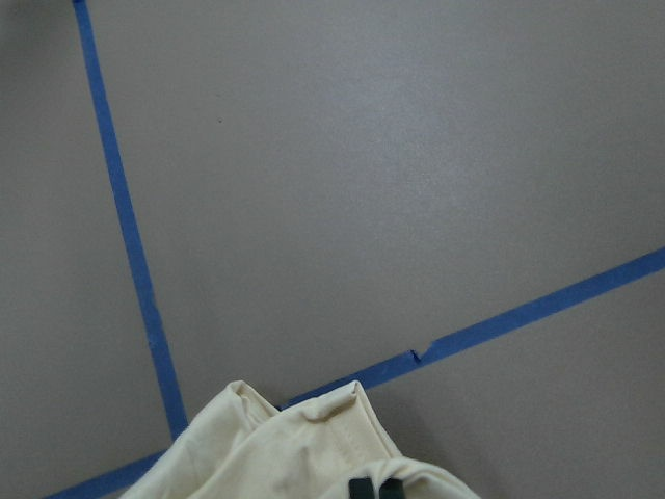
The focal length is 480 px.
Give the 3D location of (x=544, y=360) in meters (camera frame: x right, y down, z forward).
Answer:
(0.106, 0.056, 0.241)

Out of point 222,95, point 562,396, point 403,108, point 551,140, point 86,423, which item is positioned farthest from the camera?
point 222,95

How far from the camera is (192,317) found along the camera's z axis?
271 mm

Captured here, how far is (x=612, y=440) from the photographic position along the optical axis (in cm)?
22.5

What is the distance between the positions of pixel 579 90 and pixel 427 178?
4.31 inches

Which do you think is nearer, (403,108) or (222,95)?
(403,108)

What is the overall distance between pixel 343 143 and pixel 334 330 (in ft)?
0.38

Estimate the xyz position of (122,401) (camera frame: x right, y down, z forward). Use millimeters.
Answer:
(-114, 83, 259)

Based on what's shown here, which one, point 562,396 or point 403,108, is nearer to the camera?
point 562,396

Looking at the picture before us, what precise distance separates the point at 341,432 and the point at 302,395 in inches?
1.06

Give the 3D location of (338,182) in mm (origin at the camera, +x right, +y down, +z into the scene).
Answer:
(3, -40, 291)

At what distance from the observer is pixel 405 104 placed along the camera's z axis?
1.000ft

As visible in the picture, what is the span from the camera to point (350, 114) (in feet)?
1.01

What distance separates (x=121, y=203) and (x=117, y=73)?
107 mm

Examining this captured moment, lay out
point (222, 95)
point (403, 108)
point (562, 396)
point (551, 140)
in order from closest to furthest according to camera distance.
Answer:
point (562, 396) → point (551, 140) → point (403, 108) → point (222, 95)

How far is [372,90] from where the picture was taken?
312 millimetres

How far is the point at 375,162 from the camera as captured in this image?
293 mm

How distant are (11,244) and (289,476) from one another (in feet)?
0.74

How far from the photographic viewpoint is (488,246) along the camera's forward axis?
0.27 meters

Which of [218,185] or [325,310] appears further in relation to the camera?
[218,185]

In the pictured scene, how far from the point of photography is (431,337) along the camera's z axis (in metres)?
0.25

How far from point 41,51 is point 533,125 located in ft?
1.17

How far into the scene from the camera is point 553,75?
299 mm
